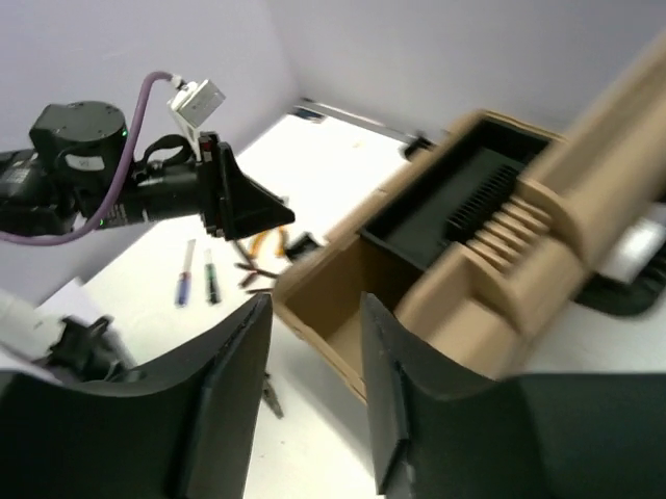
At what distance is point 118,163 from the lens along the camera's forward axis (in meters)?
0.34

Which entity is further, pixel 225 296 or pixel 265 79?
pixel 265 79

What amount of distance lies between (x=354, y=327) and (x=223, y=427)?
58.1 centimetres

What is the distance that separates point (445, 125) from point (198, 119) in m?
0.59

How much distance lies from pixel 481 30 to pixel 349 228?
38.2cm

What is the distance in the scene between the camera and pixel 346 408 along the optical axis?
587 mm

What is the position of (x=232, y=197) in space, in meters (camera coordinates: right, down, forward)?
(-0.102, -0.060, 0.415)

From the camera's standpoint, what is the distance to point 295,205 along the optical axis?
87.0 centimetres

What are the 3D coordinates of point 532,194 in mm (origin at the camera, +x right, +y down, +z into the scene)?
(103, -32, 211)

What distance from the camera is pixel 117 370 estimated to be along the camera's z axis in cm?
72.1

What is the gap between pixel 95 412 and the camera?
44 mm

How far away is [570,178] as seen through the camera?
0.22 meters

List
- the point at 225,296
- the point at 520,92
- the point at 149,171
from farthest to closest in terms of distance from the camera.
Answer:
1. the point at 225,296
2. the point at 520,92
3. the point at 149,171

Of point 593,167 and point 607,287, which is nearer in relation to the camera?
point 593,167

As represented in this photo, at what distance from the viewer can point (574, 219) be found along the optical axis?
0.20 m

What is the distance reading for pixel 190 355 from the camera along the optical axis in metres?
0.09

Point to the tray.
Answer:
(447, 208)

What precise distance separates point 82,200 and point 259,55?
30.65 inches
